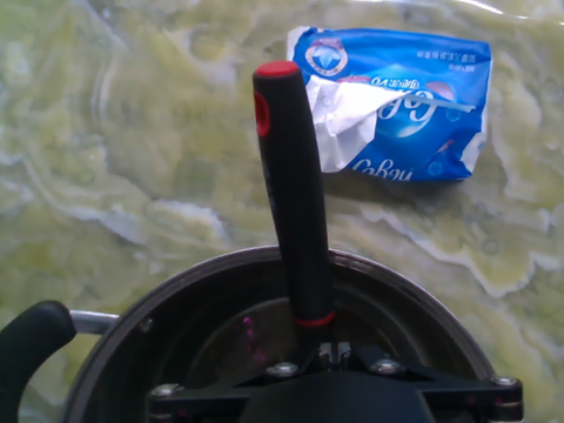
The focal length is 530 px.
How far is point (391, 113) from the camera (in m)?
0.366
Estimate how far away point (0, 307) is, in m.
0.392
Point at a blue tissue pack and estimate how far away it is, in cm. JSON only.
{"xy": [425, 146], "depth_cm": 37.1}
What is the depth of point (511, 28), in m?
0.420
